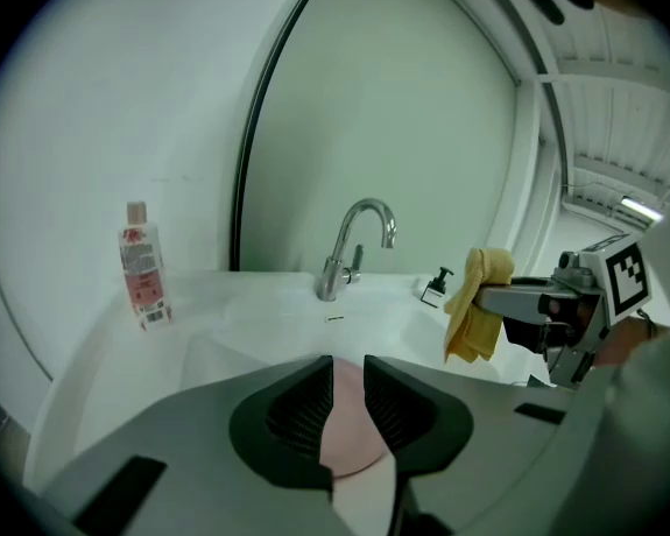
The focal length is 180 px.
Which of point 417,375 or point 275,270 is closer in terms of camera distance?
point 417,375

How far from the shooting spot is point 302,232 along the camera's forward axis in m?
0.562

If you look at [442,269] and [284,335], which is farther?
[442,269]

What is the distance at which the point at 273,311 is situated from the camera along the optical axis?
0.353m

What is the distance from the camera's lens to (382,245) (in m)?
0.283

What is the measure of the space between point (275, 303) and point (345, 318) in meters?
0.171

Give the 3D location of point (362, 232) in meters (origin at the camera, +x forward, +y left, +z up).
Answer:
(0.646, -0.104, 0.134)

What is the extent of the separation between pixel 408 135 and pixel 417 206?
0.969ft

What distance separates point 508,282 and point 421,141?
70.6 centimetres

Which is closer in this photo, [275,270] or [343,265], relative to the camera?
[343,265]

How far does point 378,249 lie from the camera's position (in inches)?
27.84

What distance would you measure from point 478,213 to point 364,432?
1.285m

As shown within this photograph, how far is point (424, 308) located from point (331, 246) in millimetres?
387

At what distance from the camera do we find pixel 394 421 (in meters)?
0.068

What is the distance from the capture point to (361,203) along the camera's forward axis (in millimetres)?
323

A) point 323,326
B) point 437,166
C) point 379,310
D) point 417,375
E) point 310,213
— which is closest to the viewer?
point 417,375

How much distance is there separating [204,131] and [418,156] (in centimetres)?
71.3

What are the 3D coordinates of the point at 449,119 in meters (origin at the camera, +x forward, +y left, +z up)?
(0.572, -0.512, 0.689)

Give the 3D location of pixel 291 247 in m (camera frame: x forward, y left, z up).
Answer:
(0.569, 0.141, 0.067)

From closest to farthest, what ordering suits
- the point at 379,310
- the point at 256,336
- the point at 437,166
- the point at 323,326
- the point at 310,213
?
the point at 256,336 → the point at 323,326 → the point at 379,310 → the point at 310,213 → the point at 437,166

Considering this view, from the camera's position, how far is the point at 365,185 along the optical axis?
0.576 meters

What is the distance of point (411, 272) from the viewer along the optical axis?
0.848 m

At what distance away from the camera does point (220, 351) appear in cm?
29.8
